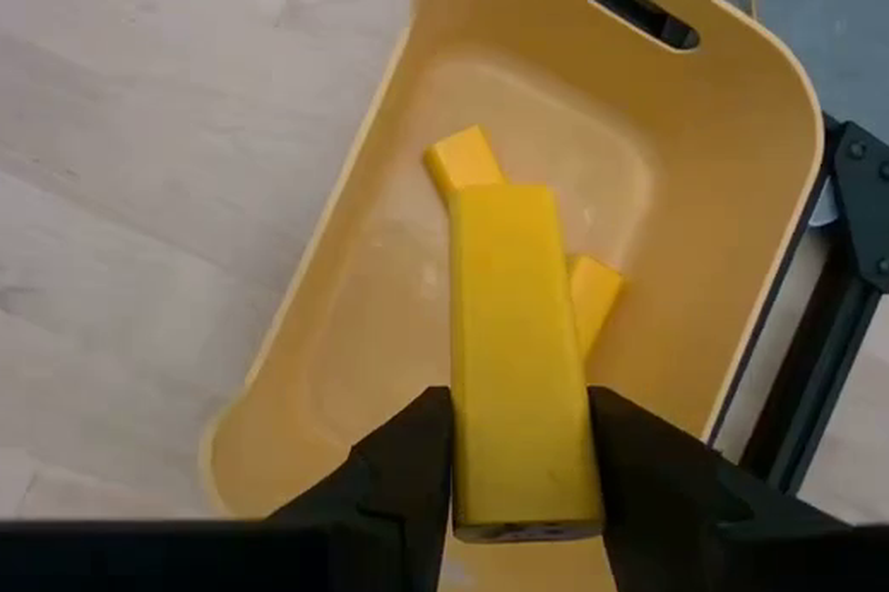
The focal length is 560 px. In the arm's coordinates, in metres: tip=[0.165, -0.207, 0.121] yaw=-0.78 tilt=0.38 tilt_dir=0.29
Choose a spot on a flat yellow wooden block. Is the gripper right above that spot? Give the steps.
Flat yellow wooden block: at (511, 349)
Where the gripper would land: (521, 405)
Offset right in the image ≈ -0.005 m
Offset up in the image ≈ 0.012 m
Image right, in the arm's axes = (cos(yaw), sin(yaw)) = (cos(-0.78), sin(-0.78)) = (0.711, -0.703)
Image up, in the arm's axes = (-sin(yaw), cos(yaw)) = (0.703, 0.711)
Move = offset right · image right + offset up · image up = -0.005 · (0.711, -0.703) + 0.012 · (0.703, 0.711) = (0.005, 0.012) m
Target = tip + move = (0.165, -0.207) + (0.005, 0.012) = (0.170, -0.195) m
Distance to move = √(0.005² + 0.012²) = 0.013 m
Lined up (within 0.02 m)? 0.013 < 0.02, so yes
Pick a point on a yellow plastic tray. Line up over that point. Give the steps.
Yellow plastic tray: at (739, 190)
Where the gripper would land: (521, 405)
Offset right in the image ≈ 0.104 m
Offset up in the image ≈ 0.060 m
Image right, in the arm's axes = (cos(yaw), sin(yaw)) = (cos(-0.78), sin(-0.78)) = (0.711, -0.703)
Image up, in the arm's axes = (-sin(yaw), cos(yaw)) = (0.703, 0.711)
Move = offset right · image right + offset up · image up = 0.104 · (0.711, -0.703) + 0.060 · (0.703, 0.711) = (0.116, -0.030) m
Target = tip + move = (0.165, -0.207) + (0.116, -0.030) = (0.281, -0.237) m
Distance to move = √(0.116² + (-0.030)²) = 0.120 m
Lined up before the move (within 0.02 m)? 0.120 ≥ 0.02, so no
